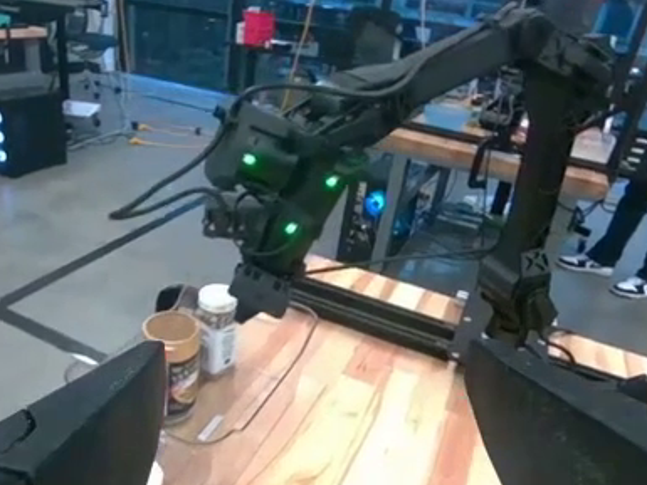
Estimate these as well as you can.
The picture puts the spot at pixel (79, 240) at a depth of 2.78 m.
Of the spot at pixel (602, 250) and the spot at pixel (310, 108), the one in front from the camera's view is the spot at pixel (310, 108).
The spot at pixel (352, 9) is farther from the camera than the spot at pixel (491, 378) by 4.51 m.
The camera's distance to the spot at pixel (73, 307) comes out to 2.23 m.
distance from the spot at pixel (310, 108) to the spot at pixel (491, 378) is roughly 0.45 m
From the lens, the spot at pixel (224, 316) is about 0.62 m away.
